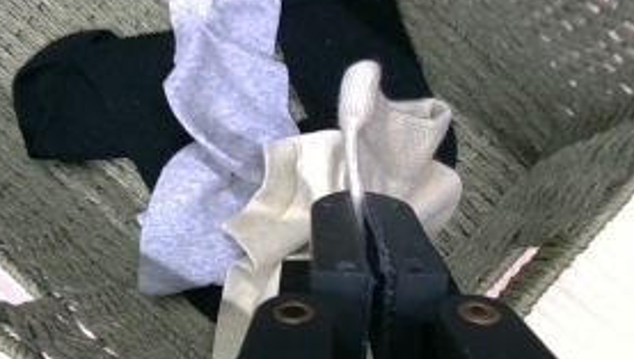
Is it the case that the spot at 603,353 is closer to the camera than the spot at 417,197? Answer: No.
Is it the case that the spot at 397,172 is closer to the camera than the spot at 502,186? Answer: Yes.
What's the range from the camera to the spot at 220,149 (metres)? Reply in plain English. Answer: Around 0.258 m.
From where this photo was taken, how far away is the spot at 40,154 (metres)? Reply in plain English. Answer: I'd say 0.278 m.
Distance of the spot at 163,211 from the lens (metres)? Reply in plain English. Answer: Approximately 0.265 m.
